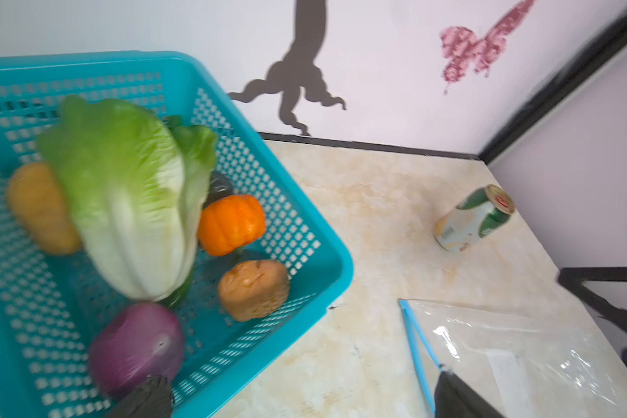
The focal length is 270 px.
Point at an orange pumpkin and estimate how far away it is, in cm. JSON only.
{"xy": [234, 217], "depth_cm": 29.1}
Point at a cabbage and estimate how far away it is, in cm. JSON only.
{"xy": [132, 181], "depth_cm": 24.6}
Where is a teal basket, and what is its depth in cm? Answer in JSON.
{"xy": [37, 302], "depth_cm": 21.5}
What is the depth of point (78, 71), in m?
0.29
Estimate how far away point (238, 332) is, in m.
0.30
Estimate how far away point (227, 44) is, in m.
0.39
